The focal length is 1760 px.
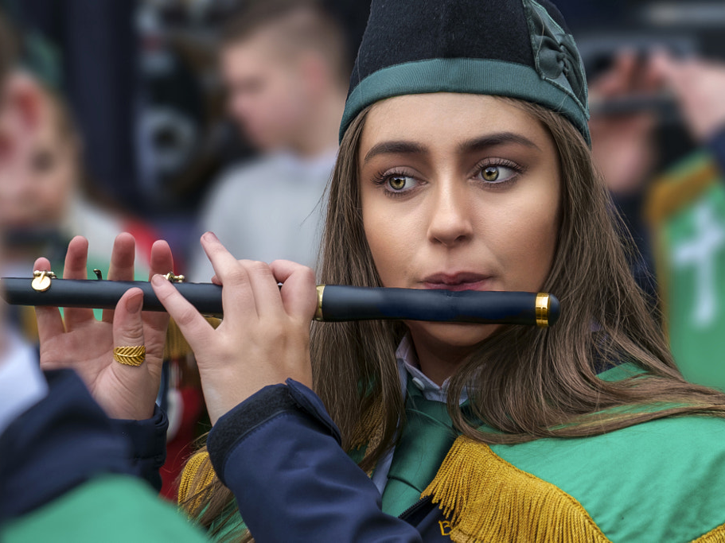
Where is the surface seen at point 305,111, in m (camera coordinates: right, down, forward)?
(-0.30, -0.84, 9.24)

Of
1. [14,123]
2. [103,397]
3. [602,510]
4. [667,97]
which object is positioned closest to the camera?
[14,123]

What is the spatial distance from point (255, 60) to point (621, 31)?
77.9 inches

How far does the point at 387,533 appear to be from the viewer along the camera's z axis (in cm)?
303

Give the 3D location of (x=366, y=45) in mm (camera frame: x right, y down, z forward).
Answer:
(9, -523, 4074)

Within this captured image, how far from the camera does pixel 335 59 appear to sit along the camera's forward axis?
28.4 feet

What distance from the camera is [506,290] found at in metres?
3.53

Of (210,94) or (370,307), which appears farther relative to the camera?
(210,94)

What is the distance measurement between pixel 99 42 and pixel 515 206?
19.0 feet

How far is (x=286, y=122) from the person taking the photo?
9.34 m

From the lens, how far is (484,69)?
11.8 ft

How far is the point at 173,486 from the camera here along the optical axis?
445 centimetres

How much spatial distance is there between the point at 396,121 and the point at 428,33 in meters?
0.20

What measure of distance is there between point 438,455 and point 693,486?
2.39 ft

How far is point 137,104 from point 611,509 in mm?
6891

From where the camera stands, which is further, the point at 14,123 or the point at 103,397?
the point at 103,397

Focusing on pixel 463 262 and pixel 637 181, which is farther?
pixel 637 181

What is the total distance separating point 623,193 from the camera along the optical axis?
9.79 metres

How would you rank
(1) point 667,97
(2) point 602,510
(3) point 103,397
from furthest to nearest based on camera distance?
(1) point 667,97 → (3) point 103,397 → (2) point 602,510

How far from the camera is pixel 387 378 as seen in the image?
4028mm

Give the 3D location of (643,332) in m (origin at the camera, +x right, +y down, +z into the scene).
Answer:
(0.62, 0.14, 3.89)

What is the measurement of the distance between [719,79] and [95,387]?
20.3ft

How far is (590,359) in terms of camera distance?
3.71m
